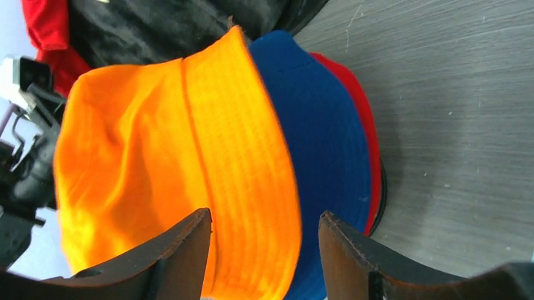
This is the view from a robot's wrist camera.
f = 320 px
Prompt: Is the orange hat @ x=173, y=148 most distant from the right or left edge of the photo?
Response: right

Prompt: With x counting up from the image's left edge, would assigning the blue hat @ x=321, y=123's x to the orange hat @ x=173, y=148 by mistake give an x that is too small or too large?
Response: too large

